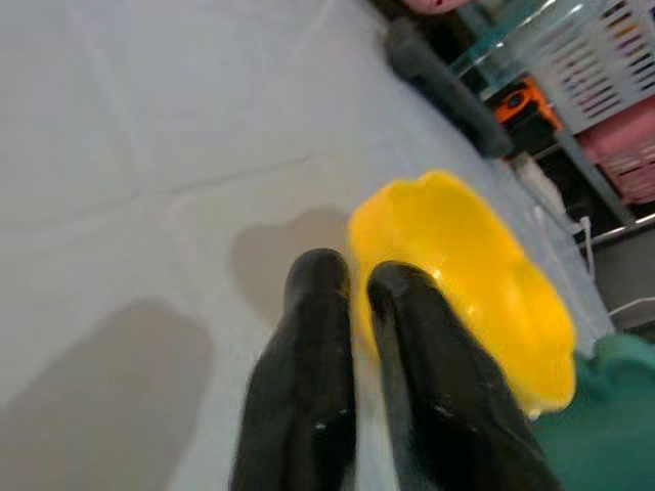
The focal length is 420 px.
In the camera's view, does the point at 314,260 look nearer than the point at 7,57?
Yes

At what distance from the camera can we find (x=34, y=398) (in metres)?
0.091

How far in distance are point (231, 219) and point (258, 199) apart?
2.0 centimetres

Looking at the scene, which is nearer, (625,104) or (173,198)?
(173,198)

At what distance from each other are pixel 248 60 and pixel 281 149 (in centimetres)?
6.3

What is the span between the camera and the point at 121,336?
111 millimetres

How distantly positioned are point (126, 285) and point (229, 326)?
3.5cm

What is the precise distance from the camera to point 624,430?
0.655 ft

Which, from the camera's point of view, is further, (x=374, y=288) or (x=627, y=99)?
(x=627, y=99)

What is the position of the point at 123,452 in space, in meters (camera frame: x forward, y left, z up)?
(0.098, 0.049, -0.050)

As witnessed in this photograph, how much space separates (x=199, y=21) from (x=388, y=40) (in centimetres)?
25.5

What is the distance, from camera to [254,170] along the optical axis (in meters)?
0.187

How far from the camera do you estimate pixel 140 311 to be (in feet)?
0.389

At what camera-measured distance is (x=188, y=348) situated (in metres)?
0.123

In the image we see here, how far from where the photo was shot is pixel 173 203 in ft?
0.480

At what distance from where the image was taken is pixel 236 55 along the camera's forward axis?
0.227m

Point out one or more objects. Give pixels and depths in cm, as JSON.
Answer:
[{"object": "bowl", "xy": [461, 275], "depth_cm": 23.0}]

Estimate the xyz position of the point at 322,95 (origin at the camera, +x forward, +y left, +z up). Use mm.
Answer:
(277, 5, 98)
